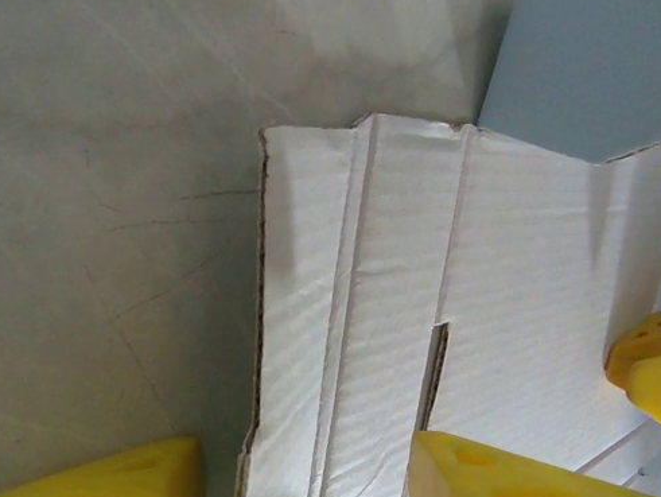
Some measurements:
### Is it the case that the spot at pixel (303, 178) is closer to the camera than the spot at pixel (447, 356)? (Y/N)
Y

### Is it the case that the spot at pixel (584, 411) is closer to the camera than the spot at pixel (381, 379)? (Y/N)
N

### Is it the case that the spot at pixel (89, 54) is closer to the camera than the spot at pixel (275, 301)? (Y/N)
Y

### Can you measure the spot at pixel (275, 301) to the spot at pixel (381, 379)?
About 0.039 metres apart.

